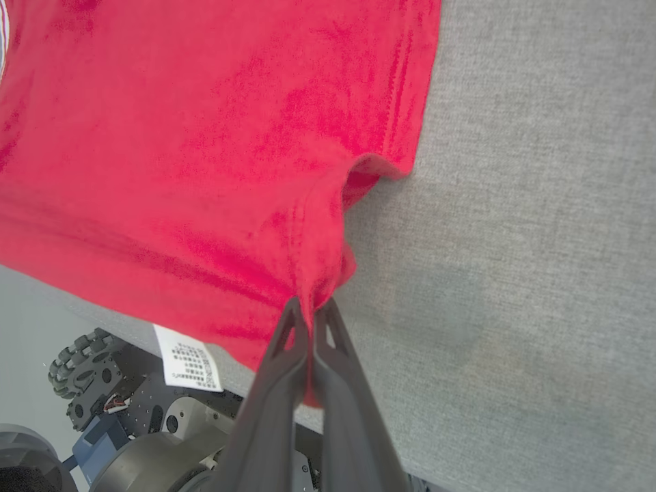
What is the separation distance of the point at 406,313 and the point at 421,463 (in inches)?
2.81

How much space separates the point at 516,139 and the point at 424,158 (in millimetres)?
38

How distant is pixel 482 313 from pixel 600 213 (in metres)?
0.06

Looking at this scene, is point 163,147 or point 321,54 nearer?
point 321,54

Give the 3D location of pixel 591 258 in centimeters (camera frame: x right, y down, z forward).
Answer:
(10.5, 0.5, 14.1)

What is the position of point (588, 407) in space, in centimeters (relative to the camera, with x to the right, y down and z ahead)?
(10.6, 6.6, 13.8)

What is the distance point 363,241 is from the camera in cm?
17.1

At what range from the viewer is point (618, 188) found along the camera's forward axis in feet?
0.46

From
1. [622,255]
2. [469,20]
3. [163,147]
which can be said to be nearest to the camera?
[622,255]

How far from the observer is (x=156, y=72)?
0.22m

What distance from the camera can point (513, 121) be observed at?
0.15 m

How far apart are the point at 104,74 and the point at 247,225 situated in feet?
0.57

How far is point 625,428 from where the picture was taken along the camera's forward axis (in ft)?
0.43

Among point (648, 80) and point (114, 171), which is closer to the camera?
point (648, 80)

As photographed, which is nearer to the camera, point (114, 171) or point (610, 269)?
point (610, 269)

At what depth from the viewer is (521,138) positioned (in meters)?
0.15

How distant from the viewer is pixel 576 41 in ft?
0.49

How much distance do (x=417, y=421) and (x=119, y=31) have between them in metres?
0.31

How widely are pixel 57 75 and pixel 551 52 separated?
1.061ft

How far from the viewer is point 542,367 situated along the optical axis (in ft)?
0.47

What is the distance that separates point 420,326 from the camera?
0.526 ft

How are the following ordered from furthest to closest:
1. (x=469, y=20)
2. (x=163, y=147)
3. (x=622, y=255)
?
(x=163, y=147), (x=469, y=20), (x=622, y=255)

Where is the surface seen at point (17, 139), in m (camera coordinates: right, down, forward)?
(-0.258, -0.090, 0.261)
